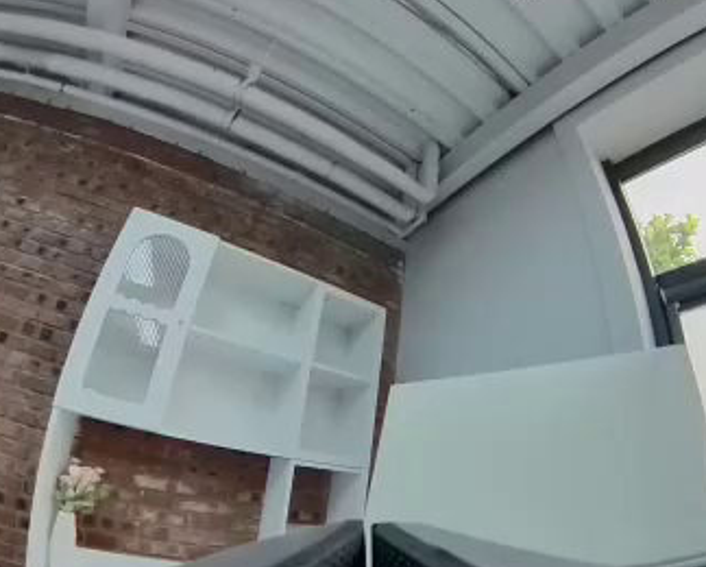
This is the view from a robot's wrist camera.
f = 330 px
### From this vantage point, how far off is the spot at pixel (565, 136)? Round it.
About 1.3 metres

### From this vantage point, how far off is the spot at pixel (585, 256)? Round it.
About 1.0 metres

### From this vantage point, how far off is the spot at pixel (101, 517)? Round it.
About 0.8 metres

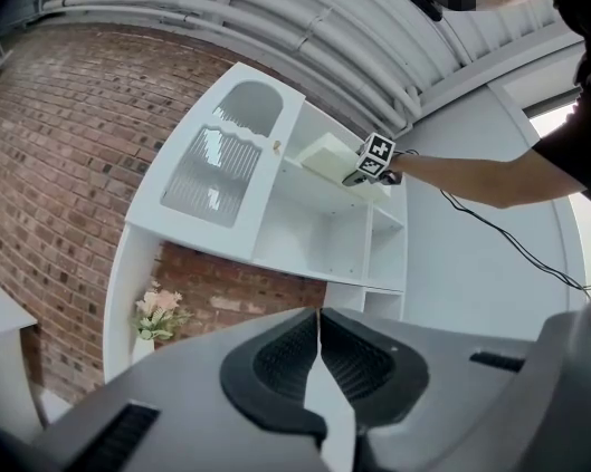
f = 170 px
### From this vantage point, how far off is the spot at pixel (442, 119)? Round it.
About 0.9 metres

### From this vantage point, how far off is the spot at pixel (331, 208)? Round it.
About 0.7 metres

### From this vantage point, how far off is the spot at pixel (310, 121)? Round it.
About 0.6 metres

